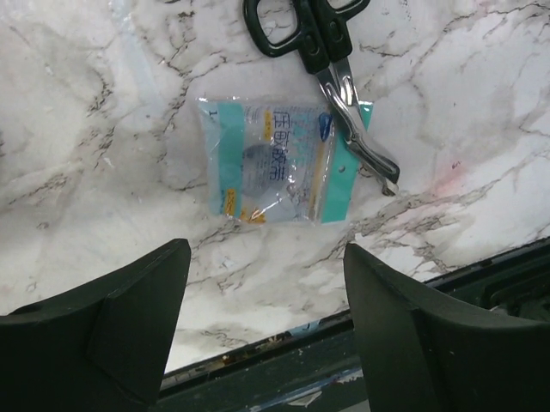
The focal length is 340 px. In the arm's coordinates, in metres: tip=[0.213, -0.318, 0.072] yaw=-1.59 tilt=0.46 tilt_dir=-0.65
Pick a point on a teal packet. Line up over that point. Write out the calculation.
Teal packet: pixel (284, 166)
Where the gripper would land: (245, 211)
Offset right in the image: about 0.024 m
Offset up in the image: about 0.020 m
Image right, in the arm's axes = (cos(yaw), sin(yaw)) = (cos(-1.59), sin(-1.59)) = (-0.019, -1.000)
Image up, in the arm's axes = (-sin(yaw), cos(yaw)) = (1.000, -0.019)
Move = offset right * image right + offset up * image up = 0.024 * (-0.019, -1.000) + 0.020 * (1.000, -0.019) = (0.020, -0.024) m
Goal = tip + move = (0.213, -0.318) + (0.020, -0.024) = (0.233, -0.342) m
Length of the move = sqrt(0.020^2 + (-0.024)^2) = 0.031 m
Already lined up (within 0.02 m)? 0.031 >= 0.02, so no
